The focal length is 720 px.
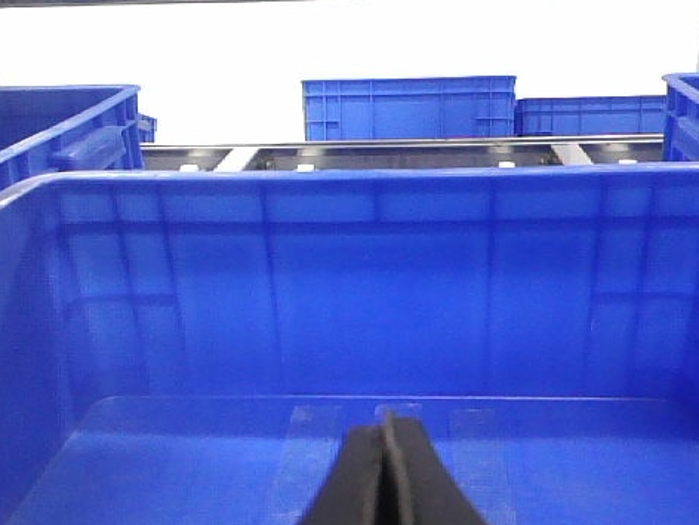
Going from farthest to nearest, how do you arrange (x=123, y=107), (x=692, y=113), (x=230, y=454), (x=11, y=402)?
(x=123, y=107), (x=692, y=113), (x=230, y=454), (x=11, y=402)

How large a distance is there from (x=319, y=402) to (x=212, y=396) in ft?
0.241

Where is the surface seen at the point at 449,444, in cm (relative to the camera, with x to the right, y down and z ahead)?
(6.1, 11.0, 43.4)

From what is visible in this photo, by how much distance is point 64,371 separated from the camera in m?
0.460

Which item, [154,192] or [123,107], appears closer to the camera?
[154,192]

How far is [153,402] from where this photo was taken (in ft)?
1.607

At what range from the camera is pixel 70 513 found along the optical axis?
40.0 cm

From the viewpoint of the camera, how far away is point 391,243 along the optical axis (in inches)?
17.26

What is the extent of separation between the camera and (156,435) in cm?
45.8

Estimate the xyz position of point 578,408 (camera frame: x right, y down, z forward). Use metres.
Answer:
(0.147, 0.093, 0.458)

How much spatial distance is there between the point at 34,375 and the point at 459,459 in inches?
9.86

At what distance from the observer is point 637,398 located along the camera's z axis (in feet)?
1.512

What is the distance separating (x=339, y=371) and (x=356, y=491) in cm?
39.1

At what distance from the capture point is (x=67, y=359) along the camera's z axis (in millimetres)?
463

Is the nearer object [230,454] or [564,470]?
[564,470]

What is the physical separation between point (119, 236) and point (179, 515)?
0.171m

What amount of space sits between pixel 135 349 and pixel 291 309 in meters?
0.109

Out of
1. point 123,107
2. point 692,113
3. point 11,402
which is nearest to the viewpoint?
point 11,402

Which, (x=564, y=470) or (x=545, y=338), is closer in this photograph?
(x=564, y=470)

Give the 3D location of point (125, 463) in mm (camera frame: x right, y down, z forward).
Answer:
(-133, 119, 436)

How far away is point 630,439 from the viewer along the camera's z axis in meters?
0.428

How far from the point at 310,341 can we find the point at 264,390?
0.050 meters

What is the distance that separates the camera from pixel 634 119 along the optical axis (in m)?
1.553
